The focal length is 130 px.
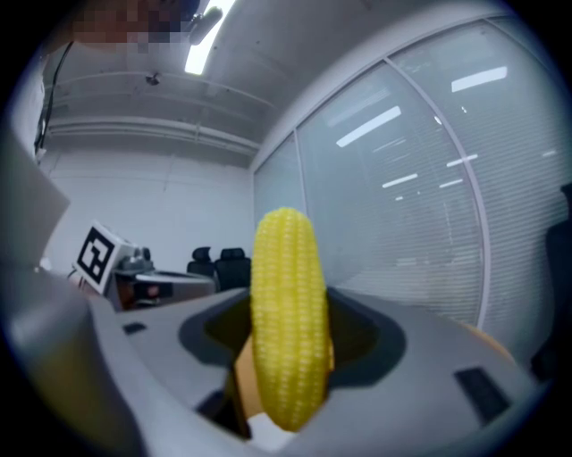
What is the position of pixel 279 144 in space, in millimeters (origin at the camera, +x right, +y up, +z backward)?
(-117, 1027, -1552)

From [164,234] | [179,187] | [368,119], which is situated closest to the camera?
[368,119]

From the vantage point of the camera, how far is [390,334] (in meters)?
0.043

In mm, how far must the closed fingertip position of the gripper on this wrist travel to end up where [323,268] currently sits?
964

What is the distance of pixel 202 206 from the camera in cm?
183.0

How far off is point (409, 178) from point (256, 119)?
2.604 metres

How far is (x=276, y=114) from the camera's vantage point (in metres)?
1.694

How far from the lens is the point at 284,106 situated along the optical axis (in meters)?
1.526

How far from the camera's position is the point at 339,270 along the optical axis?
34.56 inches

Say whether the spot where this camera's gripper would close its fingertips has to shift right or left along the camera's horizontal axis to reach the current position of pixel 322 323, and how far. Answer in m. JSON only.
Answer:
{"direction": "right", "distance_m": 0.032}

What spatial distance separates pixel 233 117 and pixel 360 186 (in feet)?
9.064

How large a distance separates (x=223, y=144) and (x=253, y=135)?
89.3 centimetres

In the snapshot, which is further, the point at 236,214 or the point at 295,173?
the point at 236,214

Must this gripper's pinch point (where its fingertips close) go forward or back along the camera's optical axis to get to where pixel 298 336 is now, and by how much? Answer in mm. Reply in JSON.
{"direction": "back", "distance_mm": 26}

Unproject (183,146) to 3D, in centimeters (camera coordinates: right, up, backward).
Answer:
(-181.5, 135.9, -178.6)

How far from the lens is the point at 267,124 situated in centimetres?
190.3

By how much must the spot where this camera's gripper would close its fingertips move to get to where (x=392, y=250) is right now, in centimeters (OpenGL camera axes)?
(56.7, -8.3, -50.7)

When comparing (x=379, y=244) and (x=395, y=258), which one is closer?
(x=395, y=258)

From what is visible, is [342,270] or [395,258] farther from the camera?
[342,270]

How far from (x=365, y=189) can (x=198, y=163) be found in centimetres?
242.9

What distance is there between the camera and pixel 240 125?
2288 millimetres

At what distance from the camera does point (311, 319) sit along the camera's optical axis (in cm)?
8.5

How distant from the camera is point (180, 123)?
1260mm

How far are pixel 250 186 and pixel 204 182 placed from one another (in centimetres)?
77.6

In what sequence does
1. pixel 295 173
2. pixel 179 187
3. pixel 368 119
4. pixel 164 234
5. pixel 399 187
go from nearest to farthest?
pixel 399 187, pixel 368 119, pixel 295 173, pixel 164 234, pixel 179 187

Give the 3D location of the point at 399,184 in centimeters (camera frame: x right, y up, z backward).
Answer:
(59.3, 22.0, -58.9)

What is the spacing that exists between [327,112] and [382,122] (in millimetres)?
555
